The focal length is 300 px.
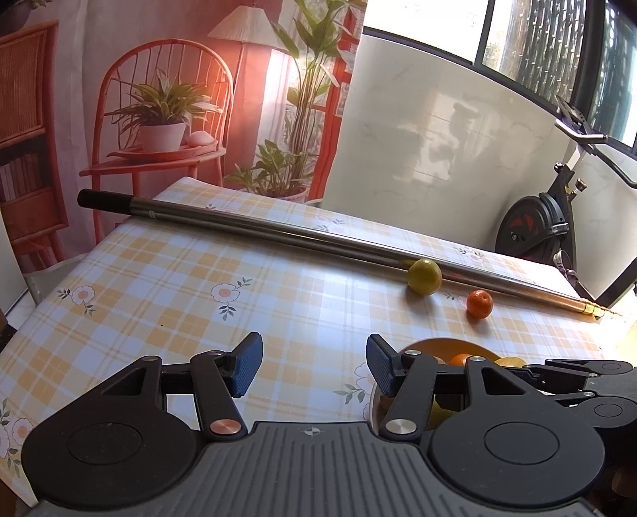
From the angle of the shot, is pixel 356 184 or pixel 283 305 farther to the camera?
pixel 356 184

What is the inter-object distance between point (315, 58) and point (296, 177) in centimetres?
47.6

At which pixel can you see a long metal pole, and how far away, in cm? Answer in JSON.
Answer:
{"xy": [278, 235], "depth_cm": 40.1}

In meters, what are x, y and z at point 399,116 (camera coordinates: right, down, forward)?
(0.410, -0.729, 1.241)

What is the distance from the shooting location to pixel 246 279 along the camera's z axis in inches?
13.33

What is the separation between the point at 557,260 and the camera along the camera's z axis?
74.6 centimetres

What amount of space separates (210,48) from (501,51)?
4.912 feet

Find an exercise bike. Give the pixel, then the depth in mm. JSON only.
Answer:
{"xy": [546, 226], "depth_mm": 1005}

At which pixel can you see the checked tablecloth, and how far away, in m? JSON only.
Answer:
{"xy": [198, 286], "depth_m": 0.312}

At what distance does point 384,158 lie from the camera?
53.89 inches

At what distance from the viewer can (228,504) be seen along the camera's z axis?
0.038 m

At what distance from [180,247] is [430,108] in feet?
4.379

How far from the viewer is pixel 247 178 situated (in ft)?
3.289

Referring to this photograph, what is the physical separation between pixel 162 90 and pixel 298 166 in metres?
0.603

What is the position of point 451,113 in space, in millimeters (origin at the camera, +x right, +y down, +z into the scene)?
(669, -757, 1192)

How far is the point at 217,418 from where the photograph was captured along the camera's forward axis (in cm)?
6.3

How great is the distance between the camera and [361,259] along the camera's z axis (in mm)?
411

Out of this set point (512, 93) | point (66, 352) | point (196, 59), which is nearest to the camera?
point (66, 352)

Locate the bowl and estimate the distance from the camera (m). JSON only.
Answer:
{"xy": [442, 345], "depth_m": 0.277}

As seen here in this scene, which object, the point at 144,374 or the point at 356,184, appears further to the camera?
the point at 356,184

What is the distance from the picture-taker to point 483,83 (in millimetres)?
1065
